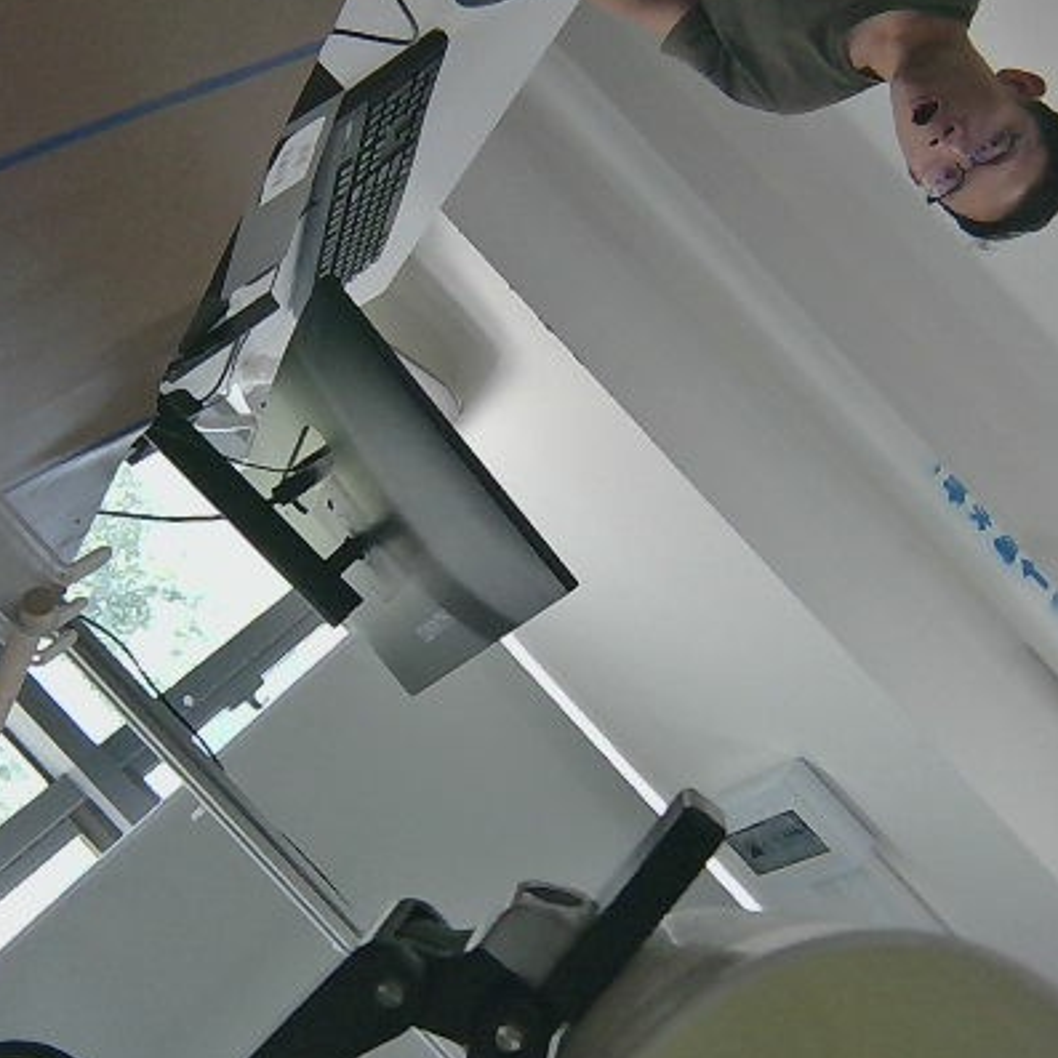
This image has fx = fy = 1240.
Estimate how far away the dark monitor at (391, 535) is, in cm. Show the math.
Physical span ≈ 30.8 cm
Opposite edges: (273, 389), (483, 647)
Apparent span = √((483 − 273)² + (647 − 389)²) = 333 px
Depth = focal length × physical span ÷ apparent span = 1240 × 30.8 ÷ 333 = 114.7 cm
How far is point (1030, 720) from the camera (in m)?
2.446
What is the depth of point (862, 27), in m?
1.655
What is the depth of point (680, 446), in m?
2.358
